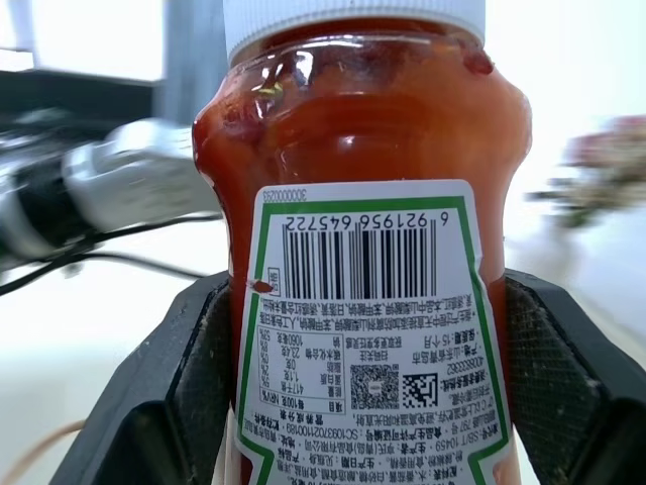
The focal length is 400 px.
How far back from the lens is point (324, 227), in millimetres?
64 millimetres

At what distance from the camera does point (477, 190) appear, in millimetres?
67 millimetres

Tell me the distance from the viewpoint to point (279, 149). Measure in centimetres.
6.5 centimetres

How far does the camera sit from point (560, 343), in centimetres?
6.5 centimetres

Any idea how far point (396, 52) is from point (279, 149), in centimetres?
2.4 centimetres

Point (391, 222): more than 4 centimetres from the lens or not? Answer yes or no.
Yes

